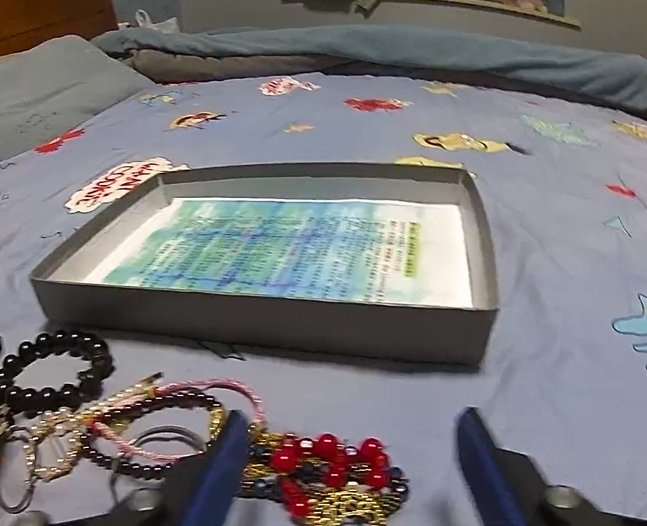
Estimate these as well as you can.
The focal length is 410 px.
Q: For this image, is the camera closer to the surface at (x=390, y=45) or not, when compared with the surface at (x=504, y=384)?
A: no
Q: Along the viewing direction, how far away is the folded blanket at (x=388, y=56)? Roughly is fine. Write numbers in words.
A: one hundred six centimetres
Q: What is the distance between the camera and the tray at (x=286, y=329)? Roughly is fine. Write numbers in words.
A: twenty centimetres
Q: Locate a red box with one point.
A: not in frame
